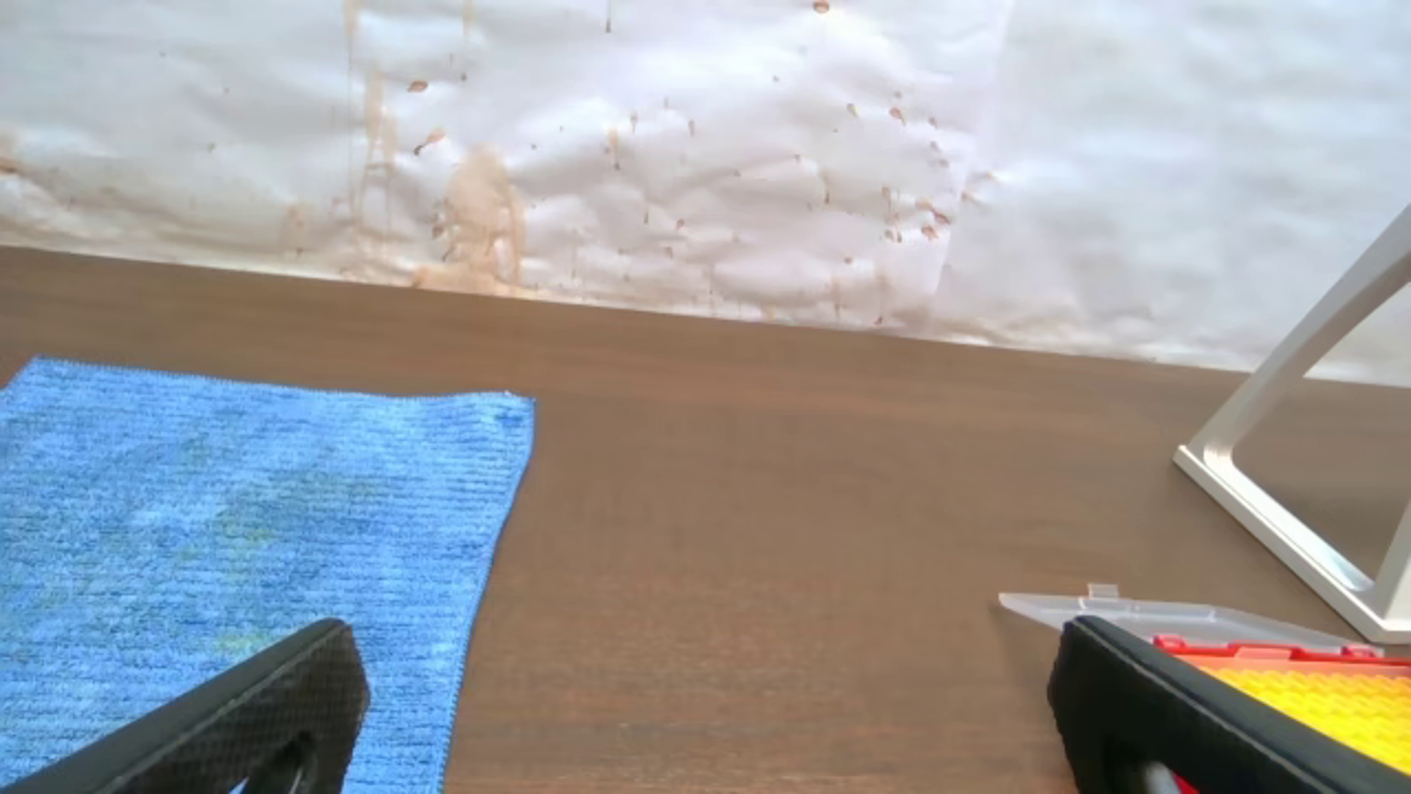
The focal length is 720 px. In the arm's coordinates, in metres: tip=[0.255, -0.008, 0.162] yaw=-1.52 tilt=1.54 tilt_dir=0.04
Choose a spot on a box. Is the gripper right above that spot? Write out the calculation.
Box: at (1293, 684)
Spot straight below the gripper: below the image
Error right in the image ≈ 0.232 m
Error up in the image ≈ 0.125 m
Image right, in the arm's axes = (cos(yaw), sin(yaw)) = (cos(-1.52), sin(-1.52)) = (0.051, -0.999)
Image up, in the arm's axes = (-sin(yaw), cos(yaw)) = (0.999, 0.051)
Move = error right · image right + error up · image up = 0.232 · (0.051, -0.999) + 0.125 · (0.999, 0.051) = (0.137, -0.225) m
New position = tip + move = (0.255, -0.008) + (0.137, -0.225) = (0.392, -0.233) m
Distance to move = √(0.137² + (-0.225)²) = 0.263 m
Lined up (within 0.02 m)? 0.263 ≥ 0.02, so no
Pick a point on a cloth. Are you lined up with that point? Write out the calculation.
Cloth: at (221, 530)
Spot straight below the gripper: below the image
Error right in the image ≈ -0.208 m
Error up in the image ≈ 0.178 m
Image right, in the arm's axes = (cos(yaw), sin(yaw)) = (cos(-1.52), sin(-1.52)) = (0.051, -0.999)
Image up, in the arm's axes = (-sin(yaw), cos(yaw)) = (0.999, 0.051)
Move = error right · image right + error up · image up = -0.208 · (0.051, -0.999) + 0.178 · (0.999, 0.051) = (0.167, 0.217) m
New position = tip + move = (0.255, -0.008) + (0.167, 0.217) = (0.422, 0.209) m
Distance to move = √(0.167² + 0.217²) = 0.274 m
Lined up (within 0.02 m)? 0.274 ≥ 0.02, so no
